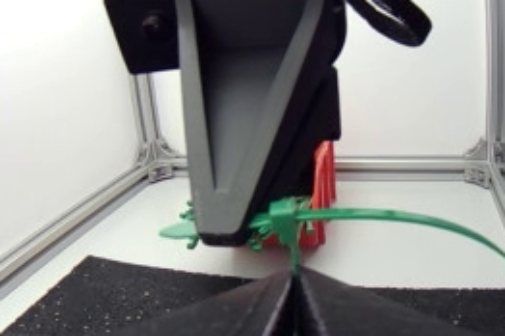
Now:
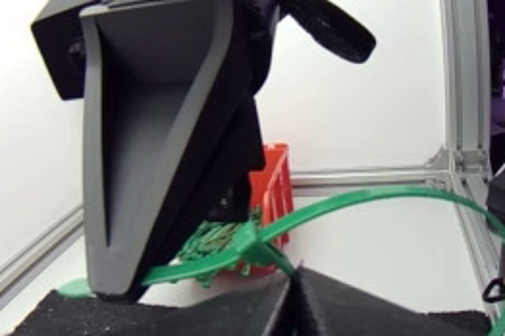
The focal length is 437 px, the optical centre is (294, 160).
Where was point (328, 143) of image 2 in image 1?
[372, 130]
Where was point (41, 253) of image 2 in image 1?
[78, 222]
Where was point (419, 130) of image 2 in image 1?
[459, 121]
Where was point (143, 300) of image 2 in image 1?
[184, 269]
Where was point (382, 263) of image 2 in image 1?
[424, 244]
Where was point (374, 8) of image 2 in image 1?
[422, 0]
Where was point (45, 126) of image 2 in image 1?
[89, 98]
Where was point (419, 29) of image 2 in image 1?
[464, 22]
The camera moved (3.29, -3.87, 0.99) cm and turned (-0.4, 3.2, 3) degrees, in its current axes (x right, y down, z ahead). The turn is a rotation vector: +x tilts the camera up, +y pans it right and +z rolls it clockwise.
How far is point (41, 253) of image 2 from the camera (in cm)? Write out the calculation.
Match in image 1: (78, 222)
Lens distortion: too large to triangulate
Depth by eye ≈ 64.9 cm
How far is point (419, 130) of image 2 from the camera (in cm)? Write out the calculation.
Match in image 1: (459, 121)
Lens distortion: too large to triangulate
Depth by eye ≈ 79.3 cm
